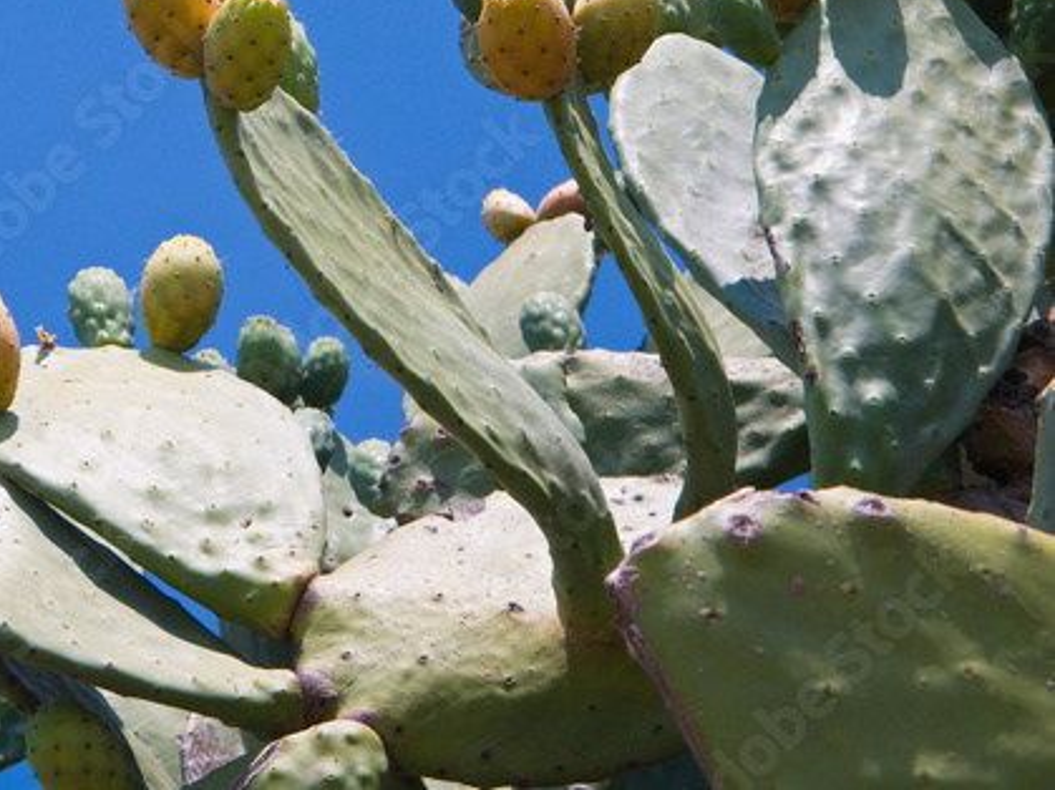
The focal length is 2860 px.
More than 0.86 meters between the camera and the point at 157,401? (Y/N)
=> Y.
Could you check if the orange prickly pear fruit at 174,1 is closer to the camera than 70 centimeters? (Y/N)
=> N.
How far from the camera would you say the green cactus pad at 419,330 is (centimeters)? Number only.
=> 147.9
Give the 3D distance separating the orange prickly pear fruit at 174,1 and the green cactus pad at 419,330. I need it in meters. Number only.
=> 0.214
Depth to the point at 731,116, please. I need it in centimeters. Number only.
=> 172.5
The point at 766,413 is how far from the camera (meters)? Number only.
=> 1.715
